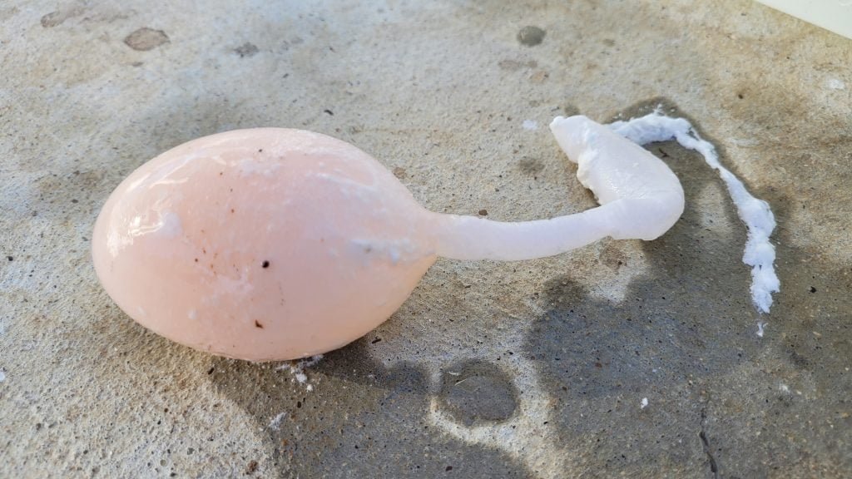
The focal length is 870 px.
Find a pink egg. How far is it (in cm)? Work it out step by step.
Pixel: (326, 235)
Opposite edges: (96, 265), (680, 193)
Apparent size = sqrt((680 - 96)^2 + (265 - 193)^2) = 588 px
True size: about 10.5 cm
Distance = focal length * true size / apparent size = 870 * 10.5 / 588 = 15.5 cm
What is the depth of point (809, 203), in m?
0.200
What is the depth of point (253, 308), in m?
0.150
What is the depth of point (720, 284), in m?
0.186
